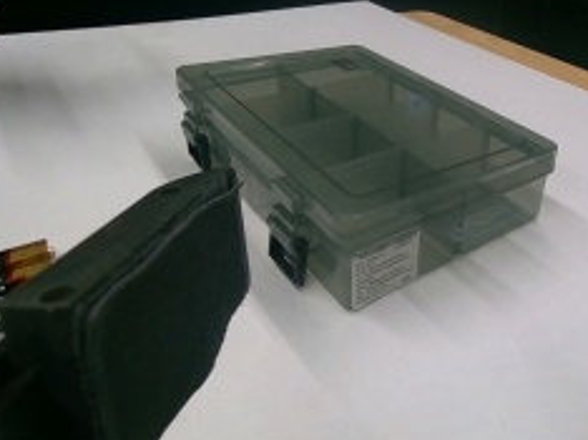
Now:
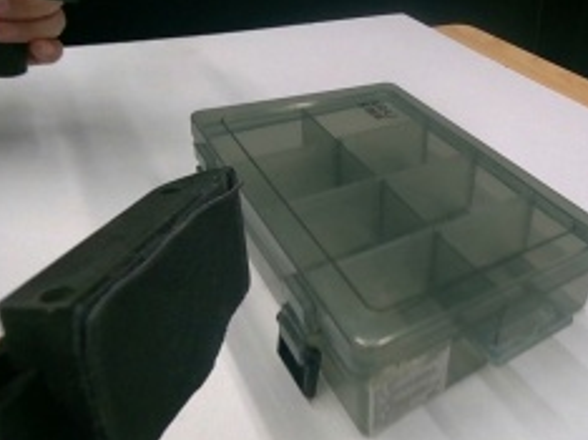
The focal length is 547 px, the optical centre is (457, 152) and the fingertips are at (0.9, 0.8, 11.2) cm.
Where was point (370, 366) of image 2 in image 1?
[351, 237]
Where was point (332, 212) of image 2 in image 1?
[314, 137]
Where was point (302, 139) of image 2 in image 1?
[280, 88]
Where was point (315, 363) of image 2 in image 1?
[303, 250]
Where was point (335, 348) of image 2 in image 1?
[320, 226]
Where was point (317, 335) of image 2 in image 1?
[305, 226]
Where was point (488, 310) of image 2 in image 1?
[451, 204]
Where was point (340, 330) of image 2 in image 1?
[325, 208]
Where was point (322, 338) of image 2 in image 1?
[310, 227]
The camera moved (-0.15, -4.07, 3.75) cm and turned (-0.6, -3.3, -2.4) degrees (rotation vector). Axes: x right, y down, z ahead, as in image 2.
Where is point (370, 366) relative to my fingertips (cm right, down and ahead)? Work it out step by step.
Match in image 1: (351, 237)
Lens distortion: small
Without the rotation = (351, 237) rotated by (0.6, 3.3, 2.4) degrees = (380, 227)
Parallax in y = 227 - 366 = -139 px
Pixels from centre = 227 - 152 = 75 px
Depth = (focal length × move down - pixels from centre × move ahead) / parallax = (547 × (-4.07) - 75 × 3.75) / (-139) = (-2226.29 - 281.25) / (-139) = -2507.54 / (-139) = 18.0 cm
Right of the camera = (x - centre x) × depth / focal length = (370 - 457) × 18.0 / 547 = -2.9 cm
Down from the camera = (y - centre y) × depth / focal length = (366 - 152) × 18.0 / 547 = 7.0 cm
Offset = (right, down, depth) - fingertips = (-2.9, 7.0, 18.0) - (0.9, 0.8, 11.2) = (-3.8, 6.2, 6.8) cm
Between the fingers? no
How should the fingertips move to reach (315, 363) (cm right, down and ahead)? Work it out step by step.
Match in image 1: (303, 250)
Lens distortion: small
Without the rotation = (303, 250) rotated by (0.6, 3.3, 2.4) degrees = (333, 237)
Parallax in y = 237 - 363 = -126 px
Pixels from centre = 237 - 152 = 85 px
Depth = (focal length × move down - pixels from centre × move ahead) / parallax = (547 × (-4.07) - 85 × 3.75) / (-126) = (-2226.29 - 318.75) / (-126) = -2545.04 / (-126) = 20.2 cm
Right of the camera = (x - centre x) × depth / focal length = (315 - 457) × 20.2 / 547 = -5.2 cm
Down from the camera = (y - centre y) × depth / focal length = (363 - 152) × 20.2 / 547 = 7.8 cm
Offset = (right, down, depth) - fingertips = (-5.2, 7.8, 20.2) - (0.9, 0.8, 11.2) = (-6.1, 7.0, 9.0) cm
Between the fingers? no
